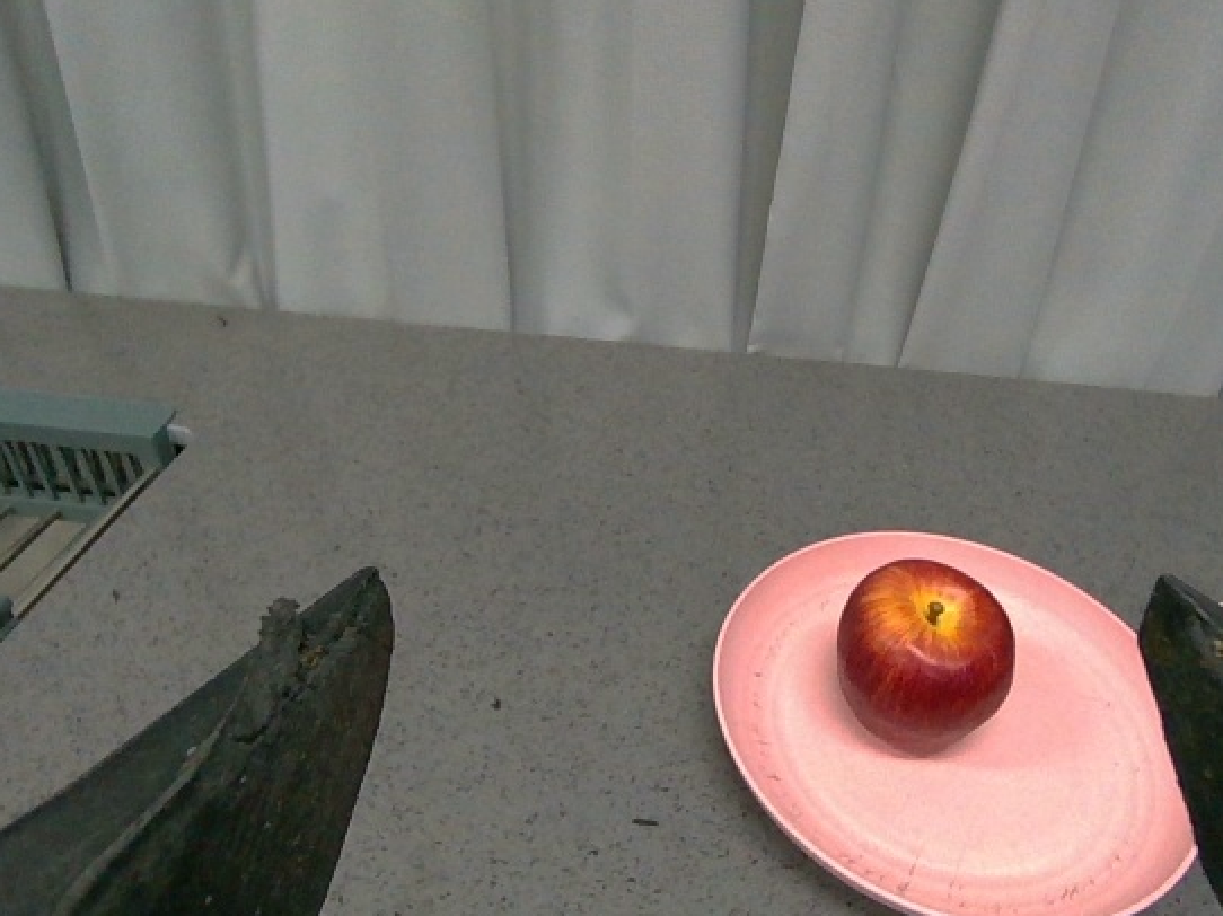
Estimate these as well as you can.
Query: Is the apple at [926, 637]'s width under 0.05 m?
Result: no
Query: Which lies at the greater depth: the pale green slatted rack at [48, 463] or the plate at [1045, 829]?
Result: the pale green slatted rack
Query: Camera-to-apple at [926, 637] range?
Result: 0.391 m
